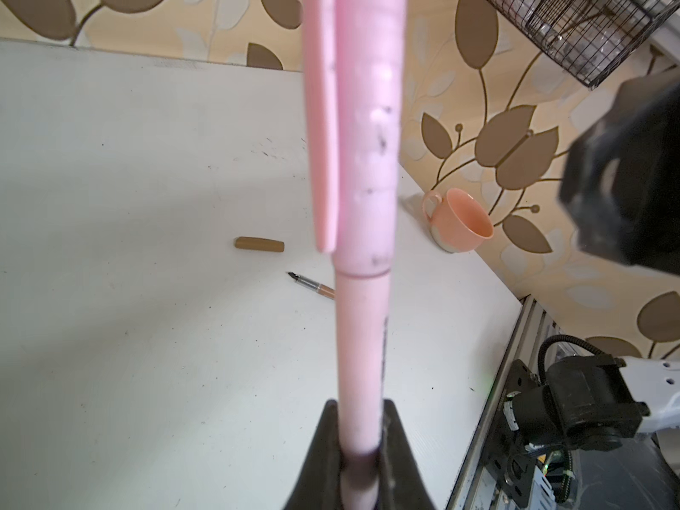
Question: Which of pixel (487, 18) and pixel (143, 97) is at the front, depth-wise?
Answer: pixel (143, 97)

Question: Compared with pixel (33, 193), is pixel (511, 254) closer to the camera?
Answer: no

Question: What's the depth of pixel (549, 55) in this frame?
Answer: 45.5cm

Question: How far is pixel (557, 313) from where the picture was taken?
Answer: 59.8cm

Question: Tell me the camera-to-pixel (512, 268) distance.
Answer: 63.1cm

